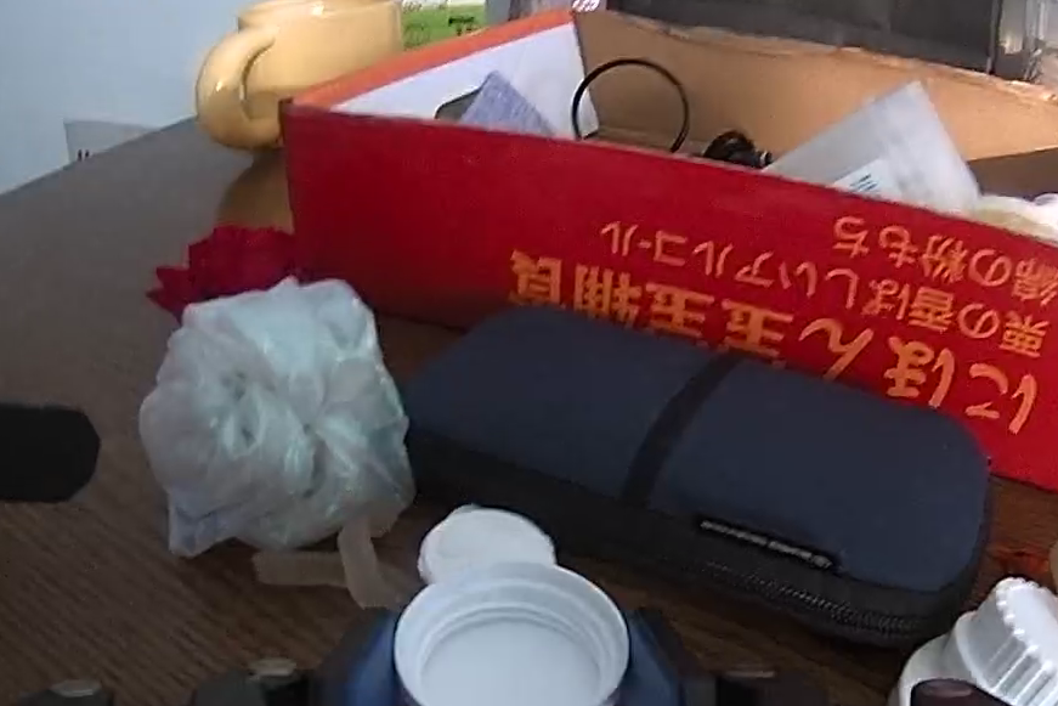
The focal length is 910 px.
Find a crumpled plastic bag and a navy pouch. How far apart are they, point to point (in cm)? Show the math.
Crumpled plastic bag: at (275, 429), depth ≈ 18.4 cm
Navy pouch: at (694, 466), depth ≈ 18.5 cm
Offset in the image plane ≈ 8.7 cm
Depth offset = 18.5 − 18.4 = 0.1 cm
Total distance = √(offset in the image plane² + depth offset²) = √(8.7² + 0.1²) = 8.7 cm
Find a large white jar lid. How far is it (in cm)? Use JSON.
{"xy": [511, 666], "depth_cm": 13.8}
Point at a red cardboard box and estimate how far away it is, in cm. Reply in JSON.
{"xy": [754, 295], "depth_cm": 23.2}
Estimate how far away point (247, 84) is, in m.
0.441
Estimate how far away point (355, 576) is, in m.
0.186
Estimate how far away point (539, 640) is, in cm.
14.2
